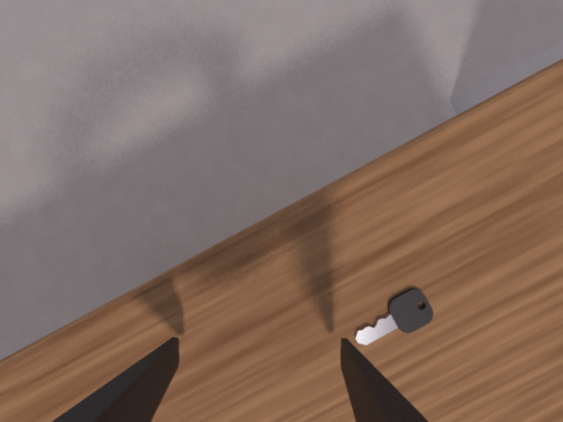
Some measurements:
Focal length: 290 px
distance gripper fingertips→the key in millimetres? Digits only.
Answer: 71
distance gripper fingertips→the point at [321, 402] in millimetres? Digits only.
Answer: 50
distance gripper fingertips→the point at [425, 163] in millimetres? Digits only.
Answer: 120
distance gripper fingertips→the point at [463, 403] in millimetres? Digits only.
Answer: 112
